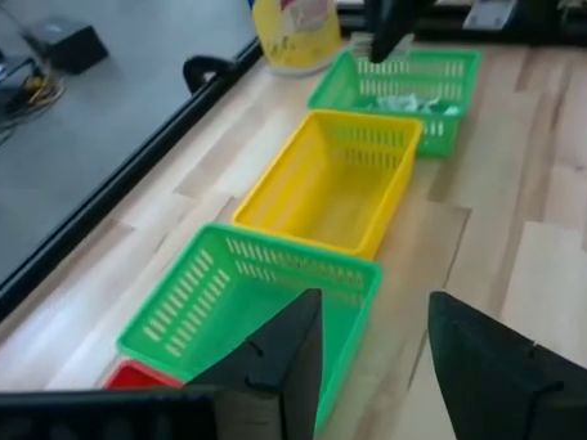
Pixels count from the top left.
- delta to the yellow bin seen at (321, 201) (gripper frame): 3.0 cm left, 5.0 cm down, 29.0 cm forward
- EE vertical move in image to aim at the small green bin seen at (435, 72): up
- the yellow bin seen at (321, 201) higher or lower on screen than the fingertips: higher
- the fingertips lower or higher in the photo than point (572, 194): lower
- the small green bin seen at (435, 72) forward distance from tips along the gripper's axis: 38.2 cm
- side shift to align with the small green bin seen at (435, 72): 9.0 cm right
